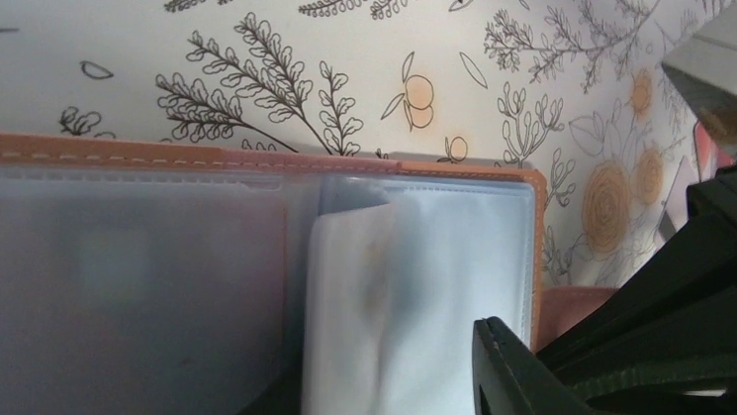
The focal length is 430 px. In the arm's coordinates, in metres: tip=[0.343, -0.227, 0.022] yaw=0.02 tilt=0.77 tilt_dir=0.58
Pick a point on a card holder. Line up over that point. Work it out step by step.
Card holder: pixel (150, 245)
Where the gripper would land: (391, 326)
Error right in the picture ≈ -0.048 m
Error up in the picture ≈ 0.027 m
Picture right, in the arm's axes = (cos(yaw), sin(yaw)) = (cos(0.02), sin(0.02)) = (1.000, 0.020)
Picture up, in the arm's axes = (-sin(yaw), cos(yaw)) = (-0.020, 1.000)
Move = error right × picture right + error up × picture up = -0.048 × (1.000, 0.020) + 0.027 × (-0.020, 1.000) = (-0.049, 0.026) m
Goal = tip + move = (0.343, -0.227) + (-0.049, 0.026) = (0.294, -0.201) m
Length of the move = √((-0.049)² + 0.026²) = 0.055 m
Lined up to begin with (within 0.02 m)? 0.055 ≥ 0.02, so no
